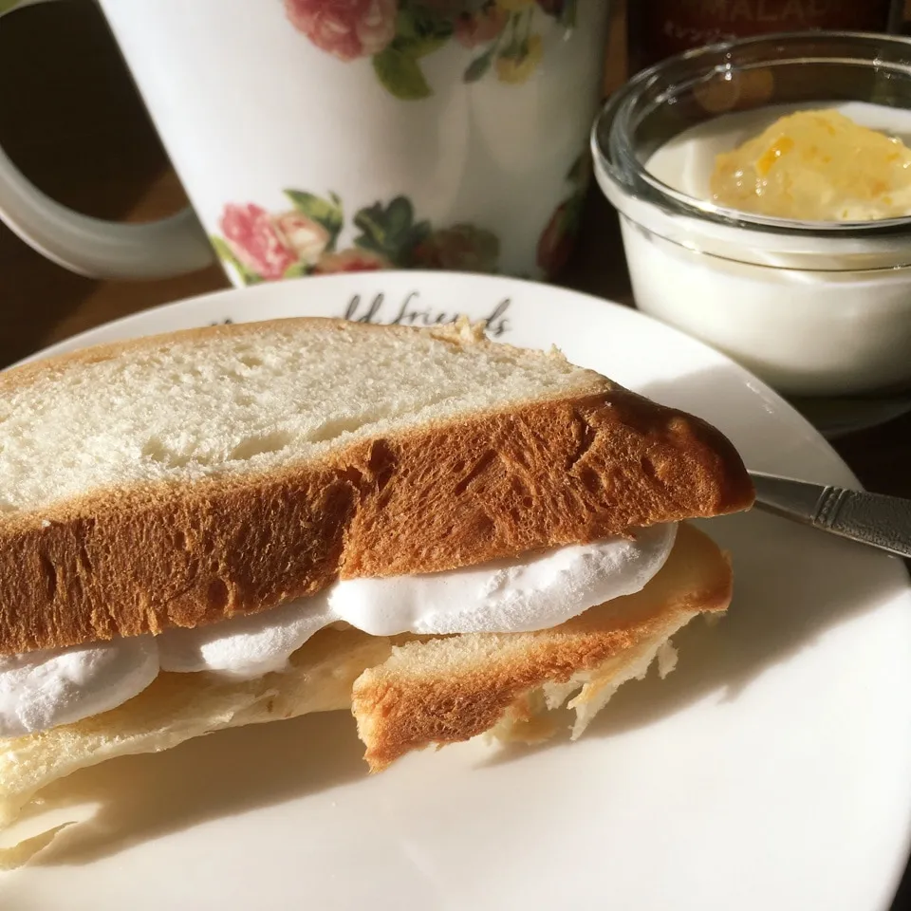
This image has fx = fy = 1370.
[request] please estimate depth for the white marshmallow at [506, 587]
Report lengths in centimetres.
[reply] 20.0 centimetres.
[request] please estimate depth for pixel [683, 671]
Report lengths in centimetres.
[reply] 21.3 centimetres.
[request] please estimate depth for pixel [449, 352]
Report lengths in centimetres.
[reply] 23.6 centimetres.
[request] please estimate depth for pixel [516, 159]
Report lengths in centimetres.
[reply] 25.5 centimetres.
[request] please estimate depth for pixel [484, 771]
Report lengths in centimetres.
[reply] 20.7 centimetres.
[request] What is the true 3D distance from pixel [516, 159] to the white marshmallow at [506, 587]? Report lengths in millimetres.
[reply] Just about 93 millimetres.
